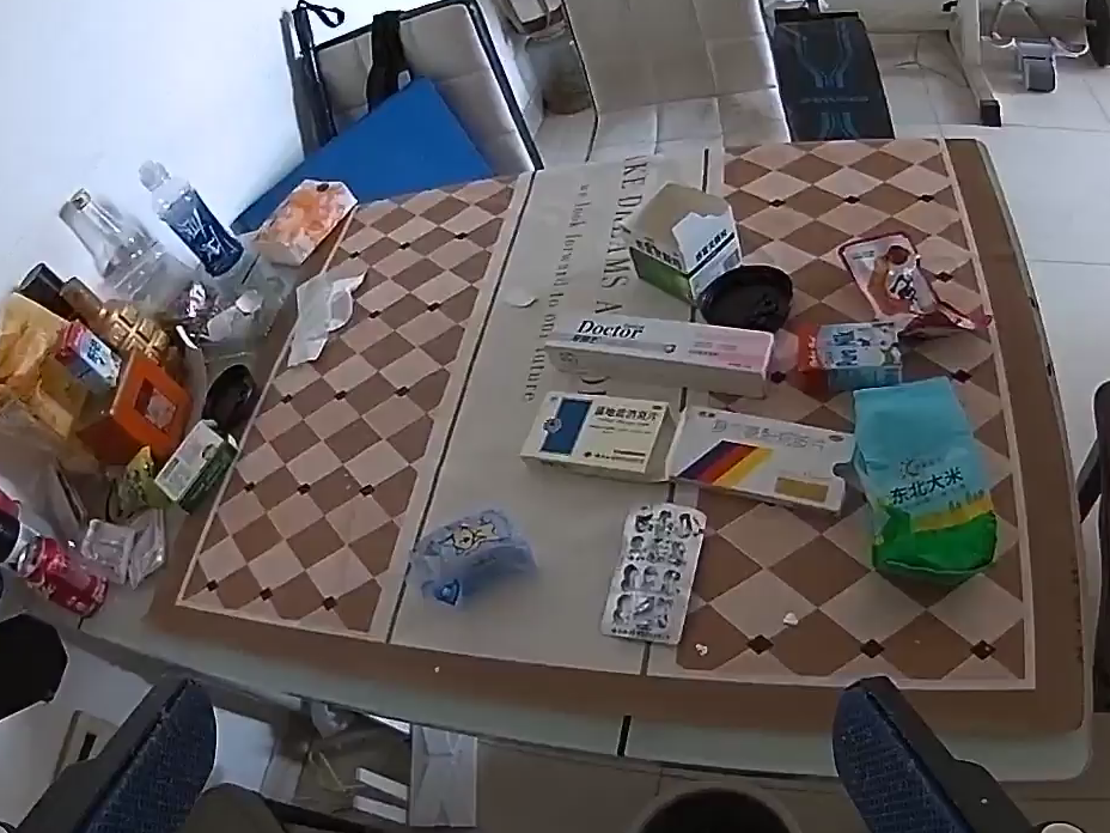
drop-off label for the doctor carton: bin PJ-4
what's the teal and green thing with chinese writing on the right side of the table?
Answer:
a bag of rice
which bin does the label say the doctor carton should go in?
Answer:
the label says it goes in bin PJ-4.
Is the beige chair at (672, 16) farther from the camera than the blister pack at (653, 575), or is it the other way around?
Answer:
the beige chair
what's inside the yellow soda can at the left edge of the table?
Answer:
the can at the left edge is red, not yellow, and you can't see what's inside it.
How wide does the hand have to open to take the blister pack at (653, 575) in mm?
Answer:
roughly 61 millimetres
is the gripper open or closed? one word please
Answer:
open
